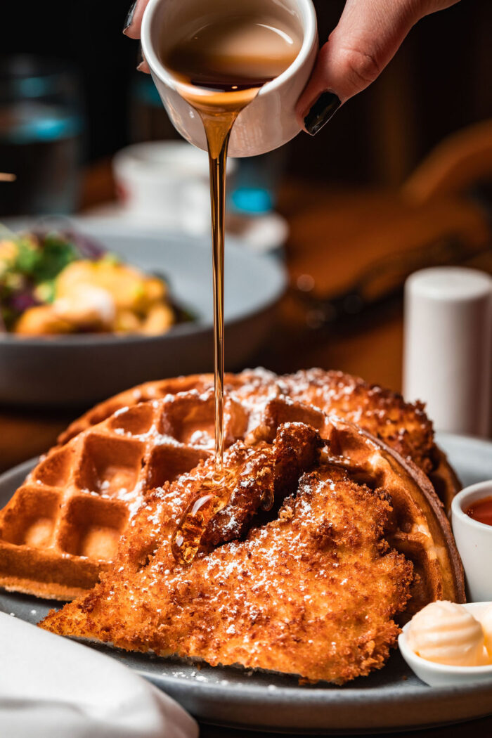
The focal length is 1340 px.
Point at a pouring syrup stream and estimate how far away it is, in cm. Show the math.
Location: (218, 102)
Endpoints: (189, 560), (233, 17)
Apparent span = √((233 − 189)² + (560 − 17)²) = 545 px
Actual span ≈ 20.0 cm
Depth = focal length × actual span ÷ apparent span = 1340 × 20.0 ÷ 545 = 49.2 cm
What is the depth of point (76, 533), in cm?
53.7
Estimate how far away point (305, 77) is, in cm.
48.5
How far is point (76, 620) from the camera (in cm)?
48.5
